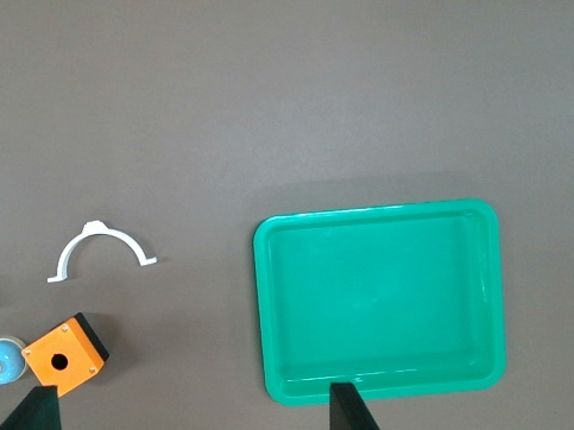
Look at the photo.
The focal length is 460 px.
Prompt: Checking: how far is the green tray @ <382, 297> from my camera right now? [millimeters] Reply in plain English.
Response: The camera sees the green tray @ <382, 297> at a depth of 647 mm.

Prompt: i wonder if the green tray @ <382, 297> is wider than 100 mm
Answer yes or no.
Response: yes

